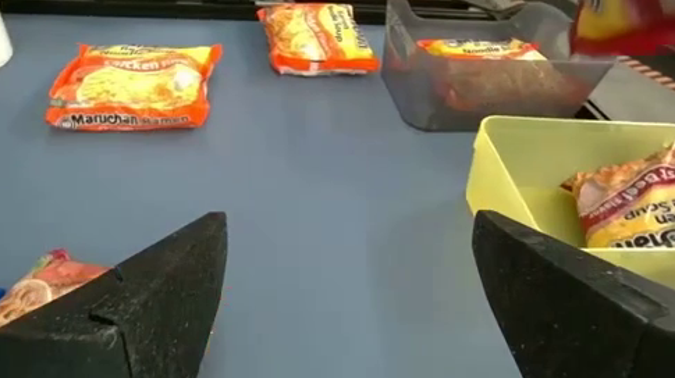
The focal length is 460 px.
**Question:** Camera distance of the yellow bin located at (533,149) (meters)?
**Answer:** The yellow bin located at (533,149) sits about 0.346 m away.

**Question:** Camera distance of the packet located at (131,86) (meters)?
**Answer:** The packet located at (131,86) sits about 0.376 m away.

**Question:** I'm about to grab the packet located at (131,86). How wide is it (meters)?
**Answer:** The packet located at (131,86): about 0.125 m.

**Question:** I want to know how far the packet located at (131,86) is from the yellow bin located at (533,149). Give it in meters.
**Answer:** Just about 0.324 m.

